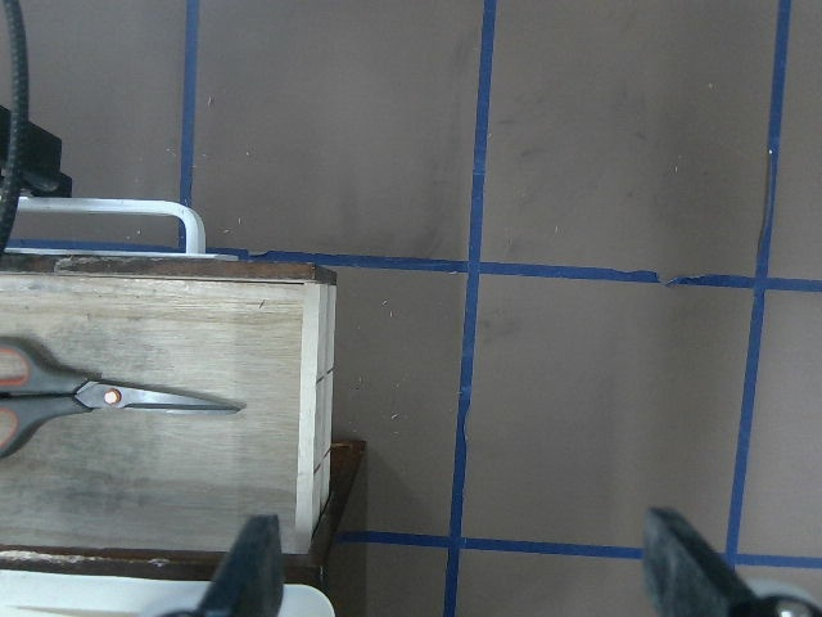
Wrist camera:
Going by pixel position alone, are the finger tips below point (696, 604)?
no
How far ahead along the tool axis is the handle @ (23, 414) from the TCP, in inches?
7.0
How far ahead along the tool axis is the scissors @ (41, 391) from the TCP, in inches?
7.3
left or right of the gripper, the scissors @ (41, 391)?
left
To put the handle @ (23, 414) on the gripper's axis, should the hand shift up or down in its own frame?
down
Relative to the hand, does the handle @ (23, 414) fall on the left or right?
left
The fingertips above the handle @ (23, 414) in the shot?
no
